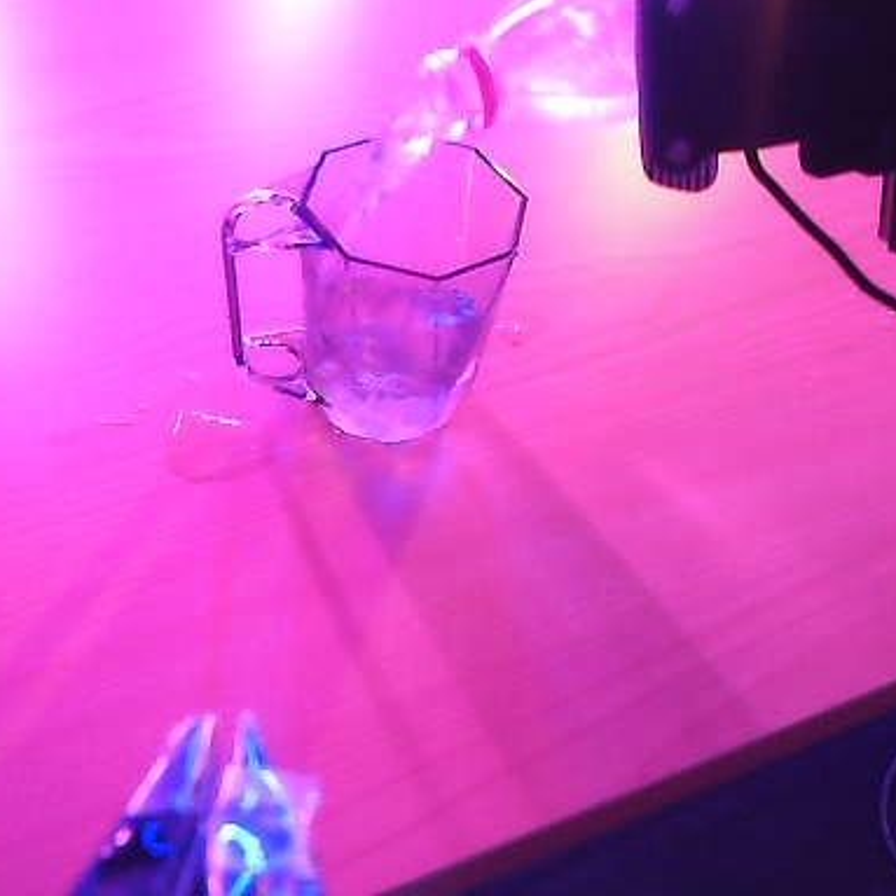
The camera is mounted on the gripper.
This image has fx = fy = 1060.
need to line the fingers up with the mug located at (x=394, y=319), which way, left or right?
right
how far is the mug located at (x=394, y=319) in front of gripper along the direction its pointing
(Unit: cm) Number only.
26.2
